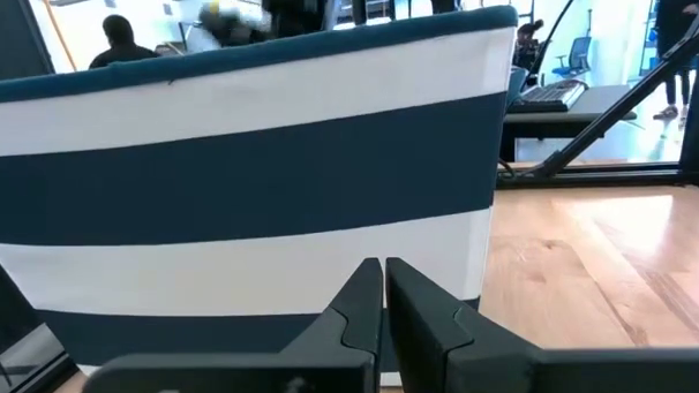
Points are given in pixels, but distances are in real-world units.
Question: How distant is pixel (x=485, y=65) from pixel (x=273, y=202)?
Answer: It's about 10.6 centimeters.

Question: Depth of pixel (x=517, y=195) from the viewer?
Answer: I'd say 63.3 centimeters.

Question: depth of pixel (x=273, y=202)
Answer: Its depth is about 17.3 centimeters.

Question: Where along the depth axis is pixel (x=485, y=65), counting from the camera?
Answer: Roughly 14.2 centimeters.

Question: Pixel (x=17, y=209) vs pixel (x=621, y=233), which is nearer the lens?
Answer: Pixel (x=17, y=209) is closer to the camera.

